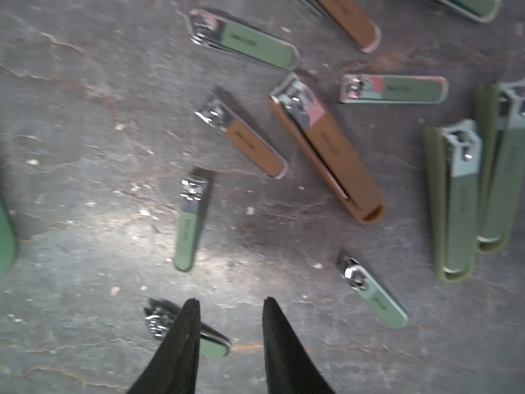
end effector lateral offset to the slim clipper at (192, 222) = 0.026m left
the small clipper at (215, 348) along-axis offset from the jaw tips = 0.026m
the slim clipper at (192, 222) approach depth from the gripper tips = 0.050m
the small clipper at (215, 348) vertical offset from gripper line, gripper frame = 0.067m down
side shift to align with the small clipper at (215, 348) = 0.012m left
